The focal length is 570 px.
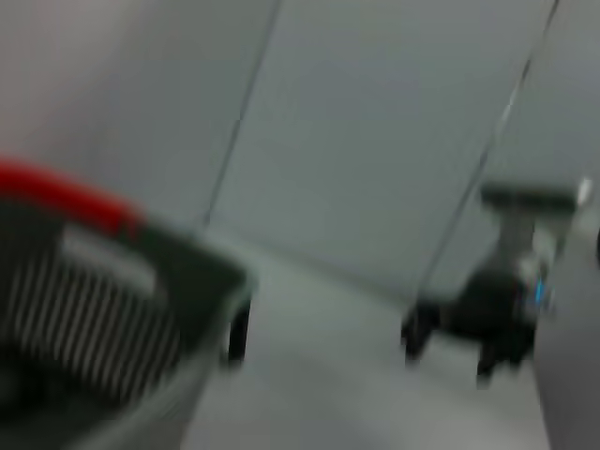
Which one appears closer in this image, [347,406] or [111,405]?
[111,405]

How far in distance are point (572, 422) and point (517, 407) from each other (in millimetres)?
131

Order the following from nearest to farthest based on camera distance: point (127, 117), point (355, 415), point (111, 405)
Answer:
point (111, 405)
point (355, 415)
point (127, 117)

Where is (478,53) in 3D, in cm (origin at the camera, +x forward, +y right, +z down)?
(85.2, 27.3, -25.9)

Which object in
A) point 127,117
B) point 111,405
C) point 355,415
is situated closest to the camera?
point 111,405

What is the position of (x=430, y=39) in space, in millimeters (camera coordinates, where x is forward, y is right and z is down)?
(855, 204, -281)

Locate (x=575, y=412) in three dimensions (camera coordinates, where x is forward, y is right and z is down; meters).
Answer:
(0.909, 0.444, 0.292)

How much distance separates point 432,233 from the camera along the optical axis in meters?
0.93

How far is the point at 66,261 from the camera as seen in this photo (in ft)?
1.68

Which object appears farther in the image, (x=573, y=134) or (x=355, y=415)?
(x=573, y=134)

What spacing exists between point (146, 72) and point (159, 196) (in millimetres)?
190

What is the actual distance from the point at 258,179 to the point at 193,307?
1.534 feet

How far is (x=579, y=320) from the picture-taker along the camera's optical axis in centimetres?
89.4

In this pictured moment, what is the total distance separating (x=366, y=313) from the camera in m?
0.99

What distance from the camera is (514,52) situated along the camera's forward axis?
846mm

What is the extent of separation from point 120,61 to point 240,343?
440 millimetres

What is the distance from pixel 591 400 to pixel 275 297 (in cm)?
52.1

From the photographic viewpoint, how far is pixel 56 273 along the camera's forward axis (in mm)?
512

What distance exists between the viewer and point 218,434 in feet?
1.85

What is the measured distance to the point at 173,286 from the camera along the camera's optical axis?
509 millimetres

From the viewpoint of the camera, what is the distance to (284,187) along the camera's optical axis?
37.19 inches

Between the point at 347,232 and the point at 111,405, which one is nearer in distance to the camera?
the point at 111,405

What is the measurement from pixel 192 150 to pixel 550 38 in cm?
55.2
